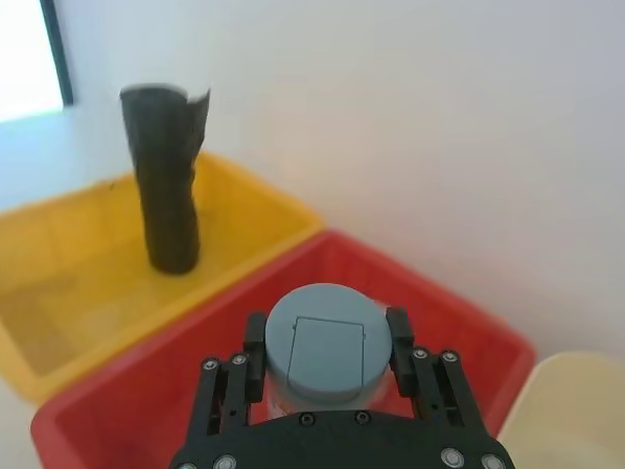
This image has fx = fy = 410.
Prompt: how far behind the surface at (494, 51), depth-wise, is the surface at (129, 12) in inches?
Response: ~9.8 in

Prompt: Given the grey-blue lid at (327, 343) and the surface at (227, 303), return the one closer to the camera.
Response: the grey-blue lid at (327, 343)

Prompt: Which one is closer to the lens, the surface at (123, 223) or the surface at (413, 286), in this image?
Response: the surface at (413, 286)

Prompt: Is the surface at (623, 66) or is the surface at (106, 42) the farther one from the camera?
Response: the surface at (106, 42)

